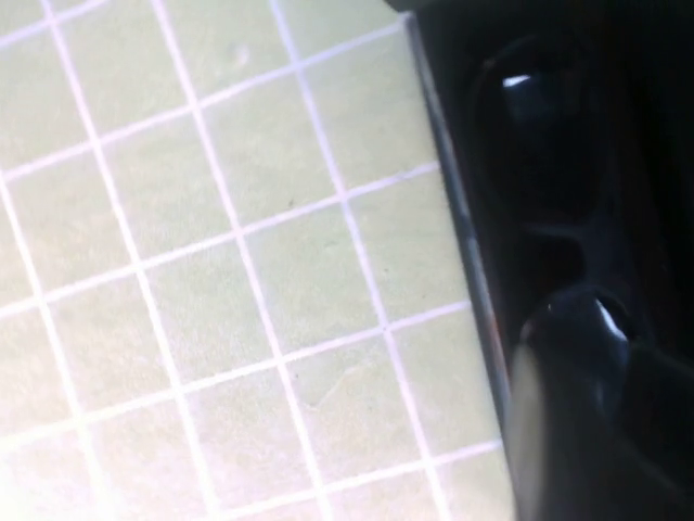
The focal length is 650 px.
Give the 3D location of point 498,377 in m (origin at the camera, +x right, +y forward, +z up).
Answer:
(0.055, 0.224, -0.037)

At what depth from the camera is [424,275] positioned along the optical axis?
22.7 centimetres

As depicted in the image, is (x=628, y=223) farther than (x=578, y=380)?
Yes

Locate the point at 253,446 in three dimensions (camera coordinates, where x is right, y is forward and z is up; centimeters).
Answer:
(-3.1, 23.7, -6.5)

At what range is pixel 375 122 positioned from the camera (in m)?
0.227

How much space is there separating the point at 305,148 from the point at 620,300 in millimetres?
117

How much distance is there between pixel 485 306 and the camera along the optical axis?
0.224 m

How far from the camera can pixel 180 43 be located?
0.235m

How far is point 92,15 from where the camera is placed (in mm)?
238

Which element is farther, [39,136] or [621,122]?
[39,136]

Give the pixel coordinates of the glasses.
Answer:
(536, 109)

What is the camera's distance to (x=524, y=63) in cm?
20.7

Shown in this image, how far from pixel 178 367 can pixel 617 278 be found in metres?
0.155

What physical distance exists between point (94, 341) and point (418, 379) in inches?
4.73

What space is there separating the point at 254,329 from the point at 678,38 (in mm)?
166

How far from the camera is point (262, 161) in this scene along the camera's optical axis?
0.764 feet

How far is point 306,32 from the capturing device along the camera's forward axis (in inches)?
9.00
